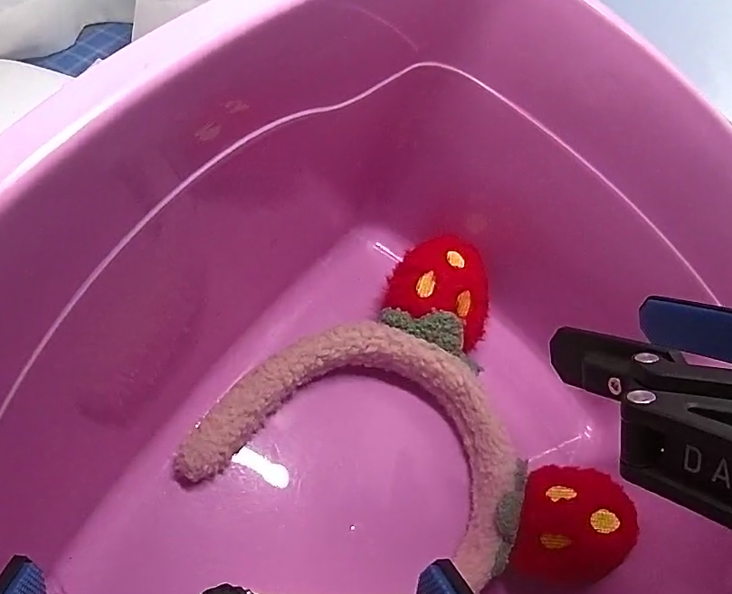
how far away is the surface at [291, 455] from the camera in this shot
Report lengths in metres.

0.249 m

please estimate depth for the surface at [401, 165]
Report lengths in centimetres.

27.2 cm

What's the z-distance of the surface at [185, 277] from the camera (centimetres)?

16.1 cm

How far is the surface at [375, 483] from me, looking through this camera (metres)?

0.255 m

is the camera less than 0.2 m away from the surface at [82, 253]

yes

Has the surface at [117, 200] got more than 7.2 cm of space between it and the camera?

yes

